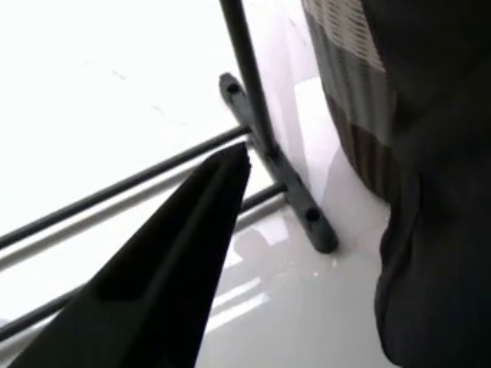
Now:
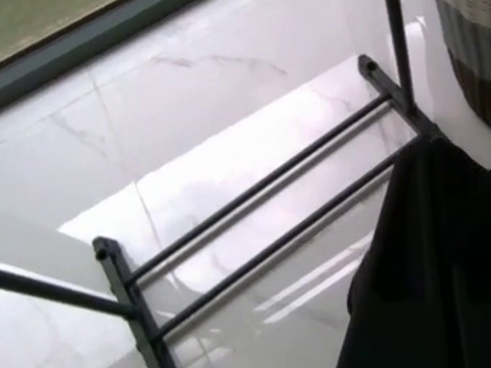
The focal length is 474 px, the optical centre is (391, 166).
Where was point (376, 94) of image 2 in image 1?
[235, 124]
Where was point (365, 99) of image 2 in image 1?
[223, 130]
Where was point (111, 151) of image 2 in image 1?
out of view
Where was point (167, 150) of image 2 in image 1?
out of view
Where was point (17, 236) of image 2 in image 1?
out of view
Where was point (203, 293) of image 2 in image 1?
out of view
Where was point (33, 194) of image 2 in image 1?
out of view
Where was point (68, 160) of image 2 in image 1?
out of view
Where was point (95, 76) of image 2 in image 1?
out of view
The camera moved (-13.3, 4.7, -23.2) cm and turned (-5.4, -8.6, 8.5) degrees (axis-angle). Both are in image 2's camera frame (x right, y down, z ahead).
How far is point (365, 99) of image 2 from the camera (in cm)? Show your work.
In image 1: (223, 130)
Lens distortion: small
Corrected for the turn = (223, 130) rotated by (5.4, 8.6, -8.5) degrees = (292, 107)
Shift in x = 292 - 365 = -73 px
Pixels from centre = 292 - 391 = -99 px
Depth = (focal length · move right - pixels from centre · move ahead) / shift = (474 · (-13.3) - (-99) · (-23.2)) / (-73) = (-6304.2 - 2296.8) / (-73) = -8601 / (-73) = 117.8 cm
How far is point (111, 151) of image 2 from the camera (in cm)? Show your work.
In image 1: out of view, so can't triangulate
Estimated depth ≈ 118.1 cm
